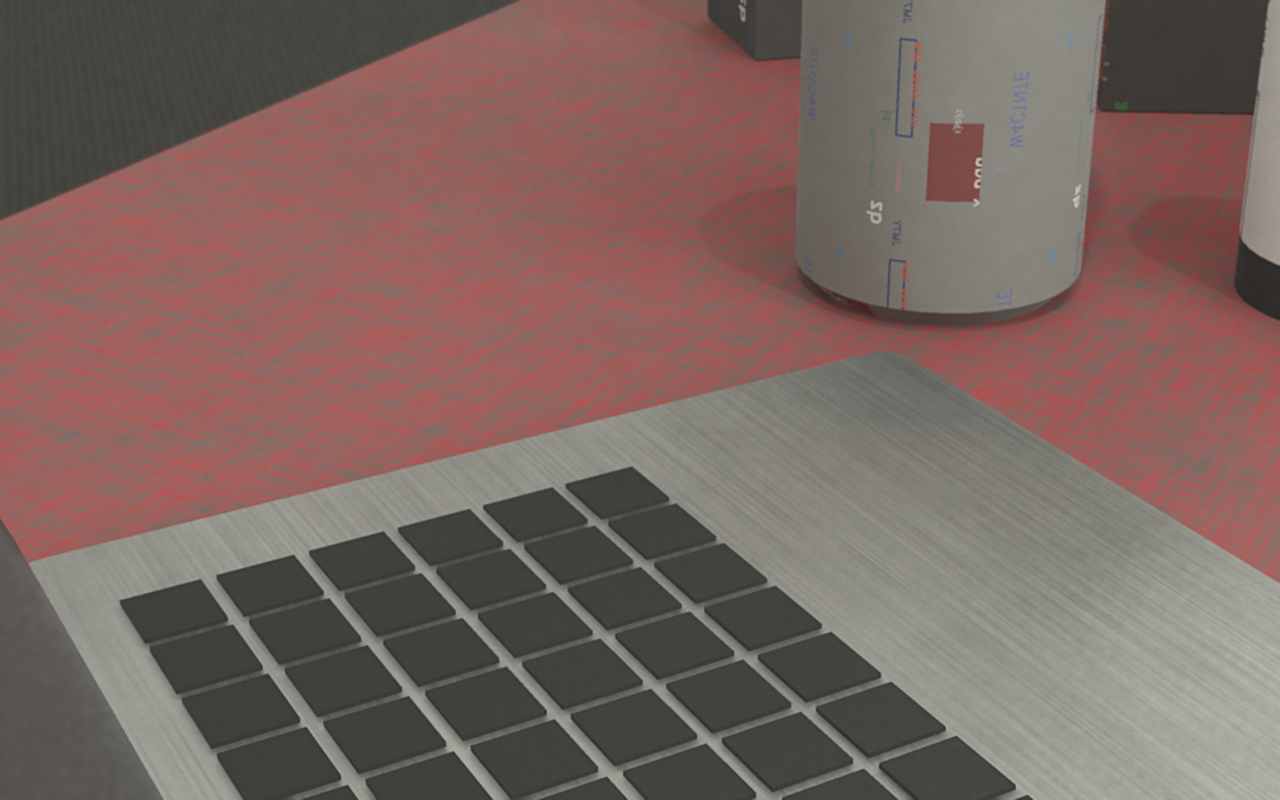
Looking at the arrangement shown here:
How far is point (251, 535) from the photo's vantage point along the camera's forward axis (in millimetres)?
415

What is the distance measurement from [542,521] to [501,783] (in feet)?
0.29

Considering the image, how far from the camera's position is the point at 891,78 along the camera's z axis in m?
0.51

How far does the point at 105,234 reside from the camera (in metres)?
0.60

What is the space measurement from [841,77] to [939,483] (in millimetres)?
131

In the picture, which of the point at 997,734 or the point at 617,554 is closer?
the point at 997,734

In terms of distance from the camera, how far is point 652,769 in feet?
1.12

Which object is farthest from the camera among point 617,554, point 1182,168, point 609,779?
point 1182,168

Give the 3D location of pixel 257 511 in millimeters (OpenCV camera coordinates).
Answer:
(-79, 23, 424)

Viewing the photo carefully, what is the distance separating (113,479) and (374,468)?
2.30 inches

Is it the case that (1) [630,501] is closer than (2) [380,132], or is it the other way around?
(1) [630,501]

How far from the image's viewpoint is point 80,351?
1.727ft

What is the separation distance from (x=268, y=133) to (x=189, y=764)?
1.232 ft

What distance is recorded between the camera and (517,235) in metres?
0.60

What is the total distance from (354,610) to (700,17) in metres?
0.47

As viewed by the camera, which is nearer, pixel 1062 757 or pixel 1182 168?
pixel 1062 757

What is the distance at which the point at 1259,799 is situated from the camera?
33.4 cm

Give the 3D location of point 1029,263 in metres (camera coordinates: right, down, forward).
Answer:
(0.100, -0.035, 0.529)

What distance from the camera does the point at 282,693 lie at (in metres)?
0.36

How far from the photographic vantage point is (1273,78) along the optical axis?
0.52 metres

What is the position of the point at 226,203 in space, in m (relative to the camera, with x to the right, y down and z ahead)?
(-0.125, -0.060, 0.625)

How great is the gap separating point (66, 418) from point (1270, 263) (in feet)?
1.01

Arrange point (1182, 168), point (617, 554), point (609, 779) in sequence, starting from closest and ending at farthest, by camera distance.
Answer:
1. point (609, 779)
2. point (617, 554)
3. point (1182, 168)
